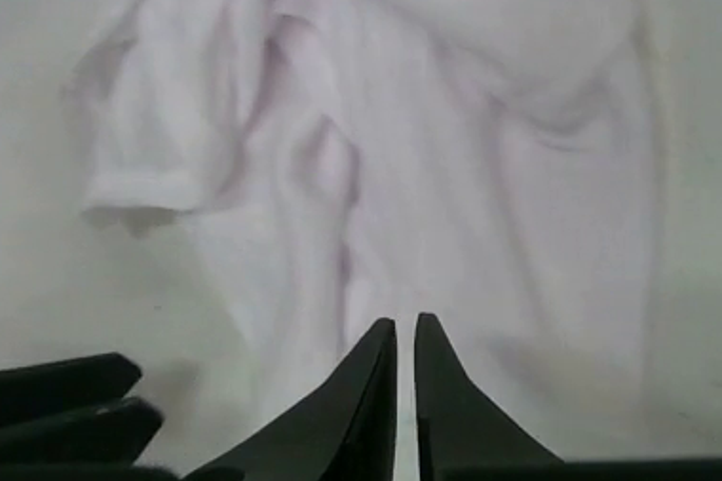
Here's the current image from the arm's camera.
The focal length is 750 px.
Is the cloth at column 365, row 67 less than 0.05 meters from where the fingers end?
no
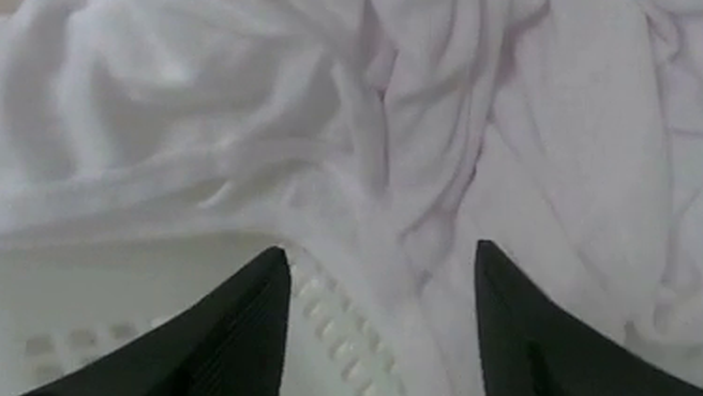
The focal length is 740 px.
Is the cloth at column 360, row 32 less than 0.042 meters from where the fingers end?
no
